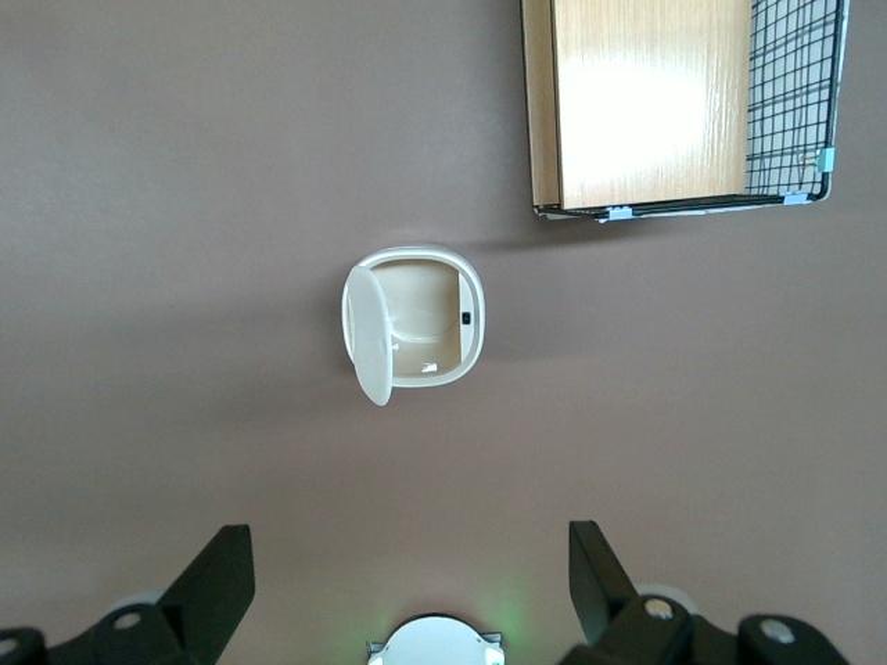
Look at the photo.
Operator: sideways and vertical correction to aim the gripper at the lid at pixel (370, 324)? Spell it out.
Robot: left by six centimetres and up by two centimetres
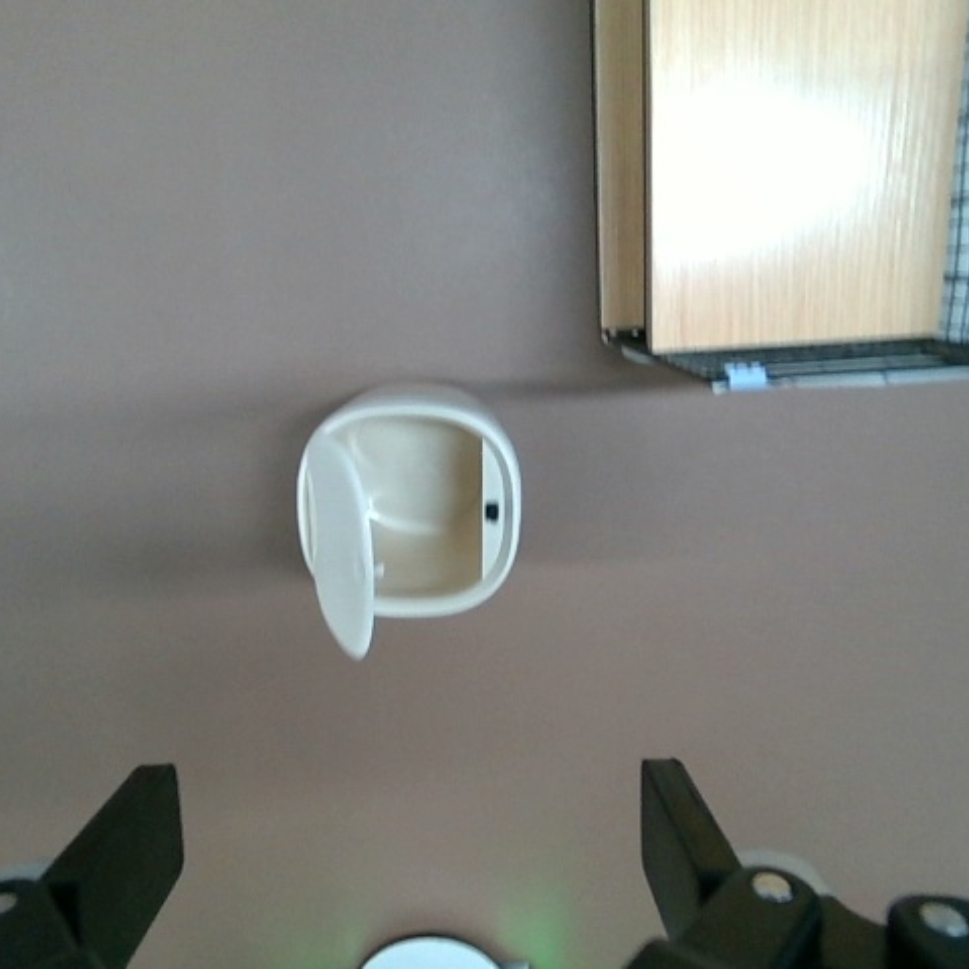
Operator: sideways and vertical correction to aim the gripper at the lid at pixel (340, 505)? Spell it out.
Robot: left by seven centimetres and up by zero centimetres
